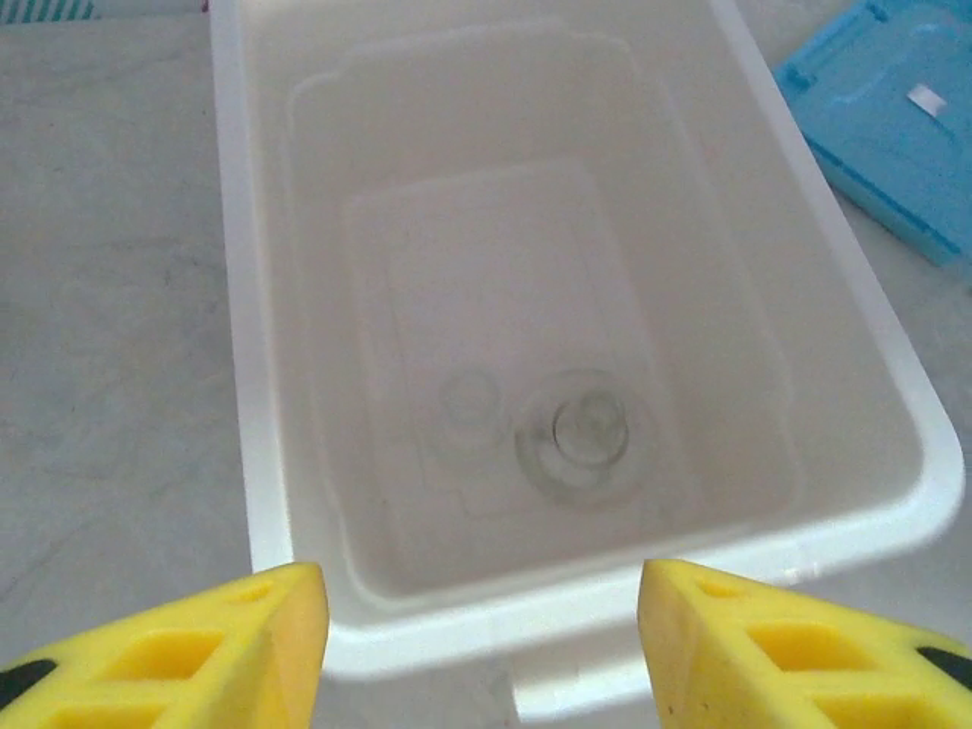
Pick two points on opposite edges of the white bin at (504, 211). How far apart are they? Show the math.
Physical span: about 23.8 cm
Opposite edges: (237, 370), (897, 322)
Span in pixels = sqrt((897 - 237)^2 + (370 - 322)^2) = 662 px
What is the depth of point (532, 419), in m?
0.38
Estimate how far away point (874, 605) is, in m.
0.34
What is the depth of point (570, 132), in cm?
42.3
